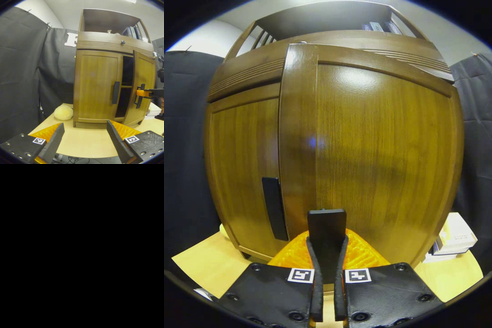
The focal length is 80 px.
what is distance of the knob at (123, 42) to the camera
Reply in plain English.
That's 40.9 cm.
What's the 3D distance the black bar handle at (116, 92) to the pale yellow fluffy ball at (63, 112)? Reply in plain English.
About 46.2 cm apart.
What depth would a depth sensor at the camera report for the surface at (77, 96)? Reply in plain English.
Its depth is about 48.9 cm.
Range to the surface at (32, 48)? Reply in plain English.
I'd estimate 74.9 cm.
